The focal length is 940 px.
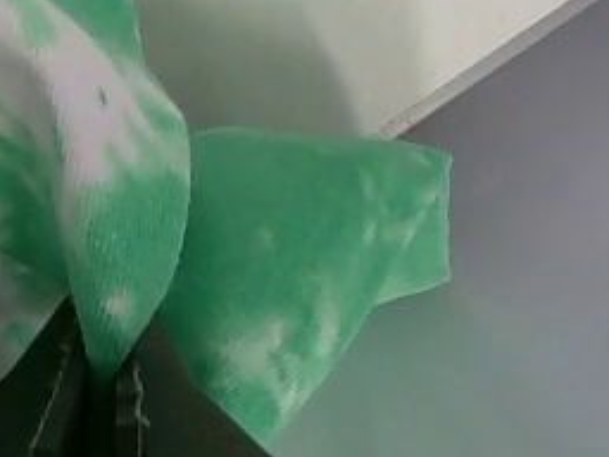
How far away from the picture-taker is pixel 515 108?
32.2cm

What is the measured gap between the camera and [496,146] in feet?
1.062

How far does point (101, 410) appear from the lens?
3.74 inches

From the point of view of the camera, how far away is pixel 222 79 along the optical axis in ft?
0.876

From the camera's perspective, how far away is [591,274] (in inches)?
11.87

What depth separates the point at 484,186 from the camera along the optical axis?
12.83 inches

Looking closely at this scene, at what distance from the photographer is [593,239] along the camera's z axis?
307 mm

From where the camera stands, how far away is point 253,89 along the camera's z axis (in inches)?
10.74

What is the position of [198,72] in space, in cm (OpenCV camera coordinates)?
(-3.0, -4.4, 26.2)

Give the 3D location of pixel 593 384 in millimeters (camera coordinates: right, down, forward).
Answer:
(81, 44, 283)

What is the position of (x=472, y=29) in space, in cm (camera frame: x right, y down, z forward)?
(4.9, -5.9, 28.8)

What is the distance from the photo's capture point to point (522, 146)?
1.057ft
